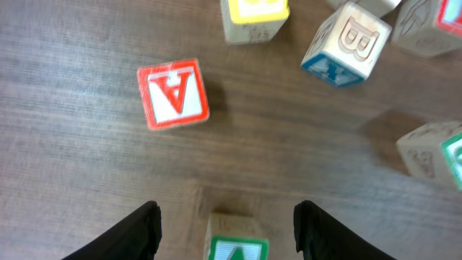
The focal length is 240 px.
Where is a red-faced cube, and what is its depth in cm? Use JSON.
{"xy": [172, 89], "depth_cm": 11.3}
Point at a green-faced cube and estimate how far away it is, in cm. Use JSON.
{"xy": [236, 241], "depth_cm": 11.4}
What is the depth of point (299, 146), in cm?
15.1
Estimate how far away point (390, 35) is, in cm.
15.8
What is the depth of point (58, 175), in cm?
13.5
